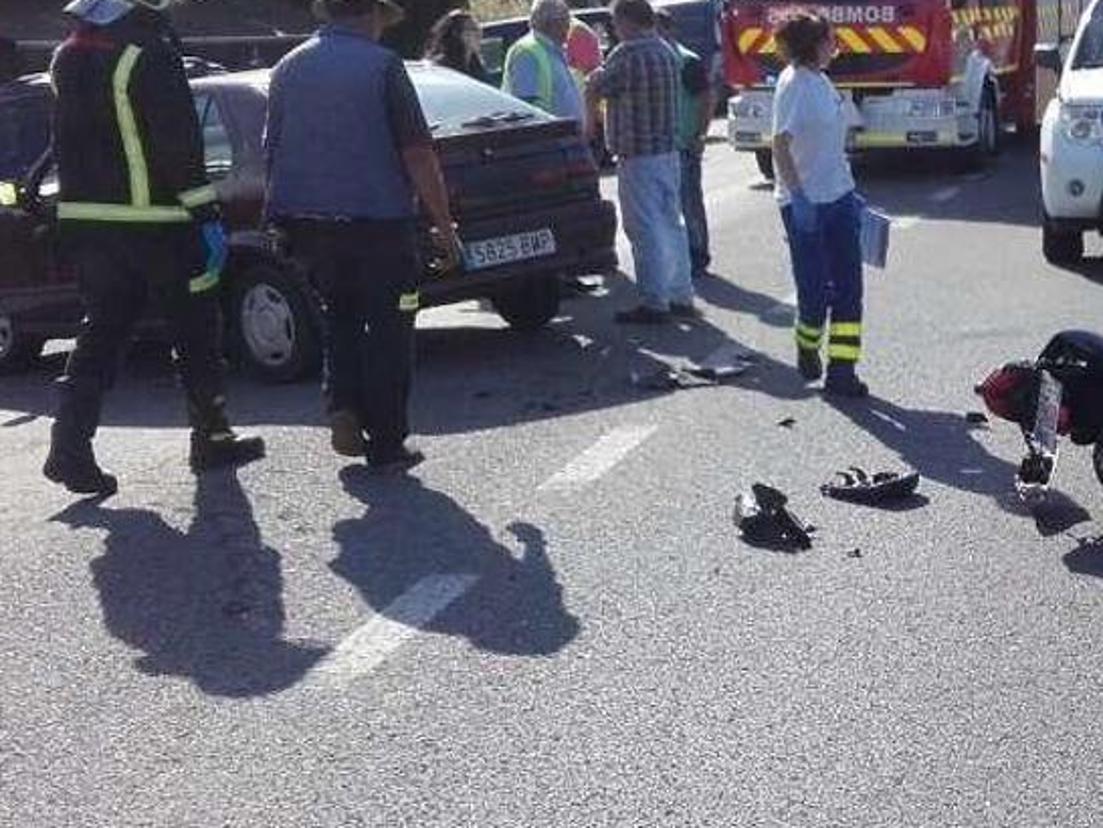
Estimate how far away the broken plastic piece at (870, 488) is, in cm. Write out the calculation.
Edge pixels: (822, 484), (917, 490)
Real size ≈ 33.8 cm
Apparent size = sqrt((917 - 822)^2 + (490 - 484)^2) = 95 px
Focal length ≈ 1990 px
Depth = focal length * real size / apparent size = 1990 * 33.8 / 95 = 708.0 cm
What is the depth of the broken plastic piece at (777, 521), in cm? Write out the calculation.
Edge pixels: (735, 526), (810, 526)
Real size ≈ 25.0 cm
Apparent size = 810 - 735 = 75 px
Depth = focal length * real size / apparent size = 1990 * 25.0 / 75 = 663.3 cm
